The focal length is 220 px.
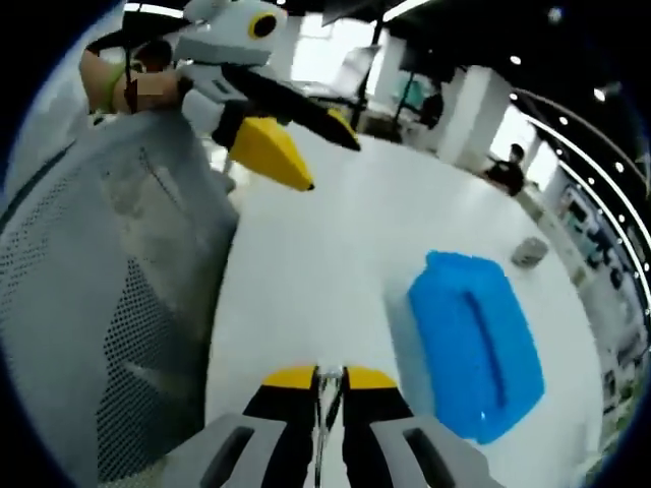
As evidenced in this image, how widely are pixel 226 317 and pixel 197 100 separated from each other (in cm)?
15.3

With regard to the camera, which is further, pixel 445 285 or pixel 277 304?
pixel 445 285

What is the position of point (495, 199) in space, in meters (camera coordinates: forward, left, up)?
(0.597, -0.616, 0.223)

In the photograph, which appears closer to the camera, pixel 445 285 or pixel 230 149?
pixel 230 149

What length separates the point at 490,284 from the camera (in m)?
0.202

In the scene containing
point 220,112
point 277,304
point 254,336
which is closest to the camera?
point 220,112

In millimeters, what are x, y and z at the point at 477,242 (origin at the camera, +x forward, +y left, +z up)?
(329, -274, 33)

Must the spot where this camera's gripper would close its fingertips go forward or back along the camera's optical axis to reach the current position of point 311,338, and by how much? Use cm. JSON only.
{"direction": "forward", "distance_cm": 3.3}

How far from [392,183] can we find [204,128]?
1.170 feet

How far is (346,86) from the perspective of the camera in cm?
58.9

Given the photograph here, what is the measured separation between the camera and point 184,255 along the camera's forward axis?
0.483 feet

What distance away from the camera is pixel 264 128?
0.282 ft

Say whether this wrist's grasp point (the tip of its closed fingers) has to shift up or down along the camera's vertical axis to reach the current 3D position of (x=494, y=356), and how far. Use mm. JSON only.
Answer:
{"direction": "down", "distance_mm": 46}

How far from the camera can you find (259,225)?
0.227 m

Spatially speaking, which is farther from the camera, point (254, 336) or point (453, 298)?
point (453, 298)

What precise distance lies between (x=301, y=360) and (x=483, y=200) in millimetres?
674

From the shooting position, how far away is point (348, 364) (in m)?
0.150

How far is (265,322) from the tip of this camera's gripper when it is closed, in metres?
0.063

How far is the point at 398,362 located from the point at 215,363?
0.143 meters

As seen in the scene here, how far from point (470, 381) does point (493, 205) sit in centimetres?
66.1

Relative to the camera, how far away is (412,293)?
19.8cm

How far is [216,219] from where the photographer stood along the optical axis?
193 mm

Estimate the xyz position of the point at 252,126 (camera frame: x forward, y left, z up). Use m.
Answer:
(0.083, 0.036, 0.063)

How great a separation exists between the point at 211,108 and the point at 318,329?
0.169m

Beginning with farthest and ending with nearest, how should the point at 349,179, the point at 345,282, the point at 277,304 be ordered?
the point at 349,179
the point at 345,282
the point at 277,304

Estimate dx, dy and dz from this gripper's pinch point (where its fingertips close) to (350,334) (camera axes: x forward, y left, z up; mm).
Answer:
(41, -14, 1)

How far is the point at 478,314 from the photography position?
207 millimetres
